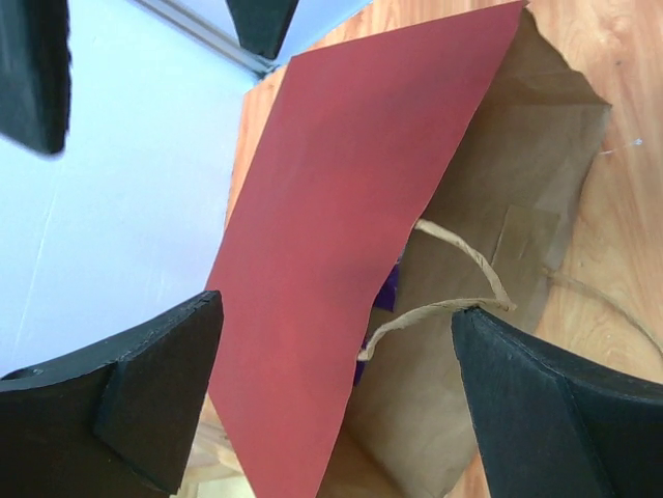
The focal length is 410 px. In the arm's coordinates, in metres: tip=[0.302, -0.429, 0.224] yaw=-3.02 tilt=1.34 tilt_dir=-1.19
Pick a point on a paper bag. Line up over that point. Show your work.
Paper bag: pixel (454, 121)
Where the gripper would land: (552, 352)
Gap right in the image ≈ 0.024 m (as if seen from straight overhead; perspective puts the point's pixel left of the landing spot)
Gap up in the image ≈ 0.098 m
Image right, in the arm's axes = (cos(yaw), sin(yaw)) = (cos(-3.02), sin(-3.02)) = (-0.993, -0.121)
Image up, in the arm's axes = (-sin(yaw), cos(yaw)) = (0.121, -0.993)
Move = gap right × image right + gap up × image up = 0.024 × (-0.993, -0.121) + 0.098 × (0.121, -0.993) = (-0.012, -0.100) m
Target = tip + move = (0.302, -0.429) + (-0.012, -0.100) = (0.290, -0.529) m
Distance to move = √((-0.012)² + (-0.100)²) = 0.101 m
Lined up to begin with (within 0.02 m)? 0.101 ≥ 0.02, so no
